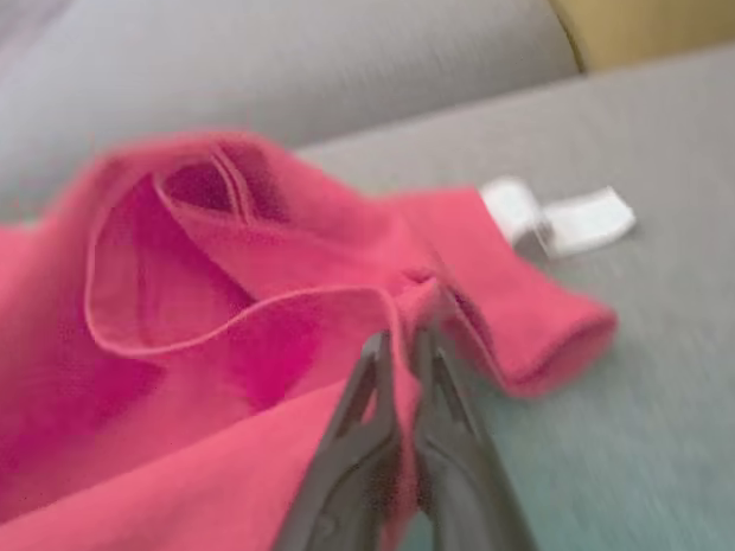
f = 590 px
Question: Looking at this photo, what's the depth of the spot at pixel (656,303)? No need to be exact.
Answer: Somewhere near 18 centimetres.

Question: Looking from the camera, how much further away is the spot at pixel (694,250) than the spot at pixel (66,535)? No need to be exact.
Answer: Something like 8 centimetres.

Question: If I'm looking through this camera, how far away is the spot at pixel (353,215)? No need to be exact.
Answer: Somewhere near 16 centimetres.

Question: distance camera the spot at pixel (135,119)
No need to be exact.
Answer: The camera is 48 centimetres from the spot at pixel (135,119).

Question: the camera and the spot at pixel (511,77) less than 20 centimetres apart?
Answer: No

